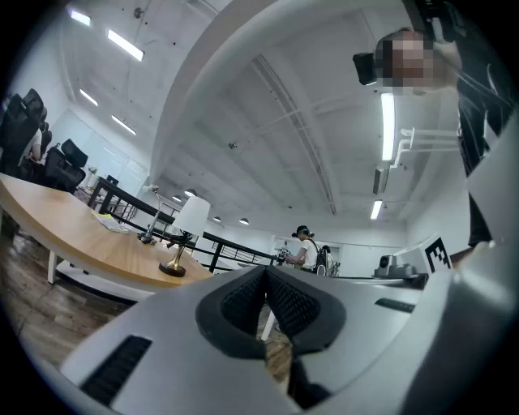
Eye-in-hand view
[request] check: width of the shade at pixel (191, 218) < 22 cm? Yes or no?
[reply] yes
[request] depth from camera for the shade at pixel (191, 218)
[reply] Around 52.4 cm.
